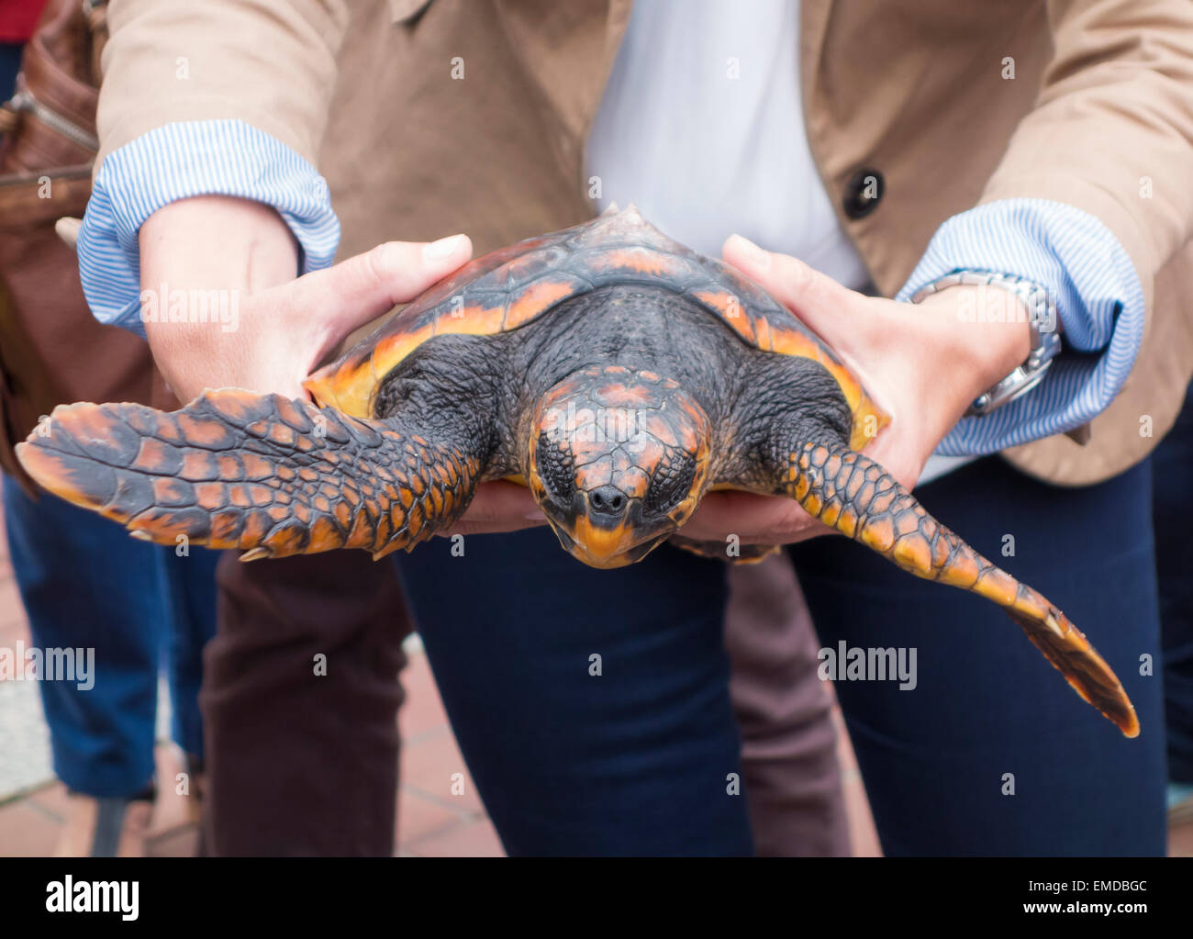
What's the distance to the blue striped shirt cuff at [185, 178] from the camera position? 0.754 m.
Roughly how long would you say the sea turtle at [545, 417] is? 0.453 m.
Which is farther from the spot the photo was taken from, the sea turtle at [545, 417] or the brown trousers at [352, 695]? The brown trousers.
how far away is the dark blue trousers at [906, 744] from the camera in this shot 0.848 m.
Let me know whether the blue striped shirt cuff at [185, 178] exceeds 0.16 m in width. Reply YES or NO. NO.
